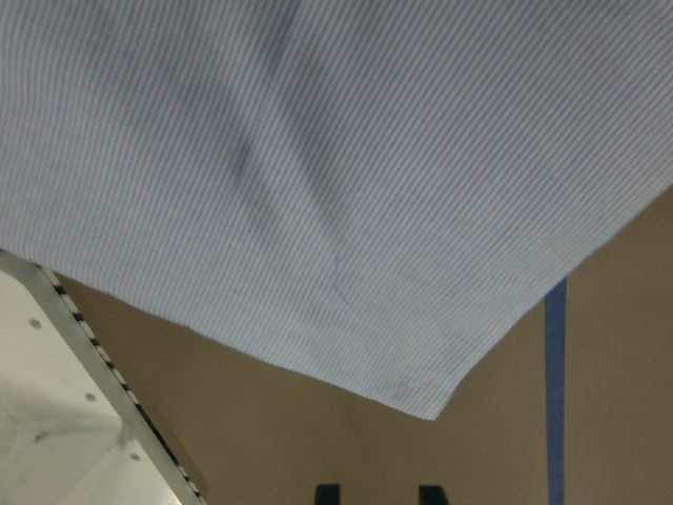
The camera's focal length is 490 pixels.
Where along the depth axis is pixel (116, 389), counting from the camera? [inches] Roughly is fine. 12
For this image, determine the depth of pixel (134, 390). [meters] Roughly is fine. 0.31
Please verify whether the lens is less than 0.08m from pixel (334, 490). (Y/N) N
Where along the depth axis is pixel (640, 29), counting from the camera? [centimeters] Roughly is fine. 16
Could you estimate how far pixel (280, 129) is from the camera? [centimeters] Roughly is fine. 19
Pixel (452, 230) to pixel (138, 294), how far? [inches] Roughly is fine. 6
